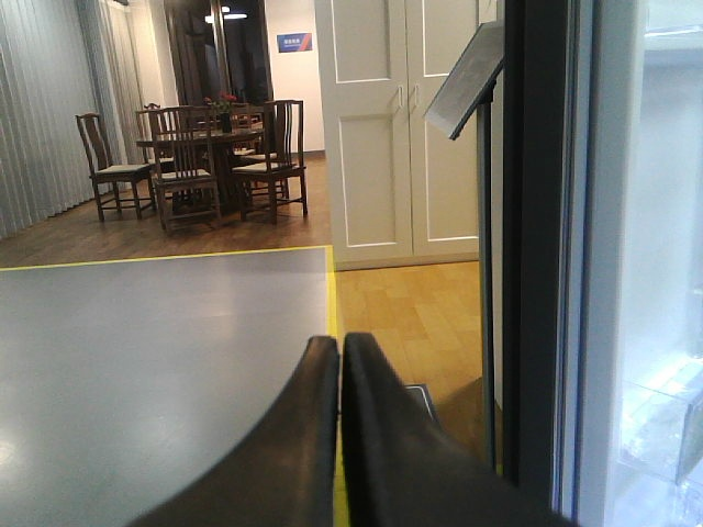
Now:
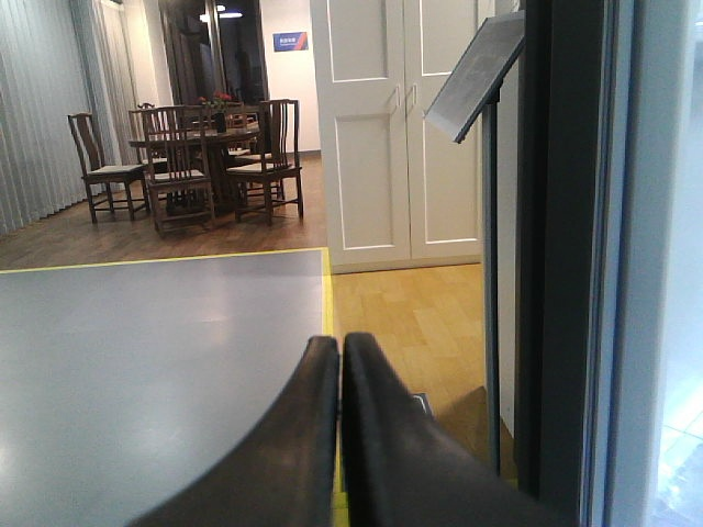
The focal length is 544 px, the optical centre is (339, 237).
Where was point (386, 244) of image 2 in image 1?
[388, 241]
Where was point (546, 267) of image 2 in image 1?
[522, 244]
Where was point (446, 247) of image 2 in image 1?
[448, 245]
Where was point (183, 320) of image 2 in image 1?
[191, 314]
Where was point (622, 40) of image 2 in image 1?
[582, 50]
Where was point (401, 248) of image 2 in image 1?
[403, 246]
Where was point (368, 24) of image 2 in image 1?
[371, 26]
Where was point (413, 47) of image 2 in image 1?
[415, 49]
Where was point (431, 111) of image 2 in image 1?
[429, 111]
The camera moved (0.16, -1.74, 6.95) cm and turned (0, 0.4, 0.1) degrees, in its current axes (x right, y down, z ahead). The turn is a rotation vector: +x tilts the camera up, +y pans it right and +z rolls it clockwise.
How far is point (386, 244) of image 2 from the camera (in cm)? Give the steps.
Same point in image 1: (388, 241)
Lens distortion: small
With the camera's turn undone = (388, 241) rotated by (0, -0.4, -0.1) degrees = (384, 241)
Shift in y = 241 − 244 = -3 px, too small to triangulate
Depth by eye ≈ 340.2 cm
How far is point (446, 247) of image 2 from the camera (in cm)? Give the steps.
Same point in image 1: (448, 245)
Lens distortion: small
With the camera's turn undone = (448, 245) rotated by (0, -0.4, -0.1) degrees = (444, 245)
Shift in x = 444 − 446 = -2 px, too small to triangulate
Depth by eye ≈ 338.9 cm
